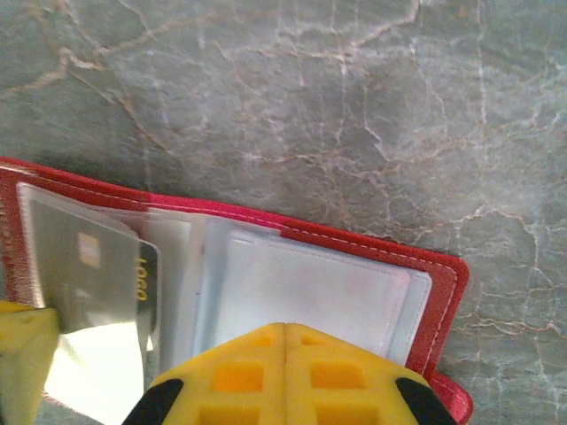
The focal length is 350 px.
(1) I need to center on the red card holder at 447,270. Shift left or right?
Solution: right
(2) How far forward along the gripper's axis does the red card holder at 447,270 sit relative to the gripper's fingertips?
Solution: approx. 19 mm
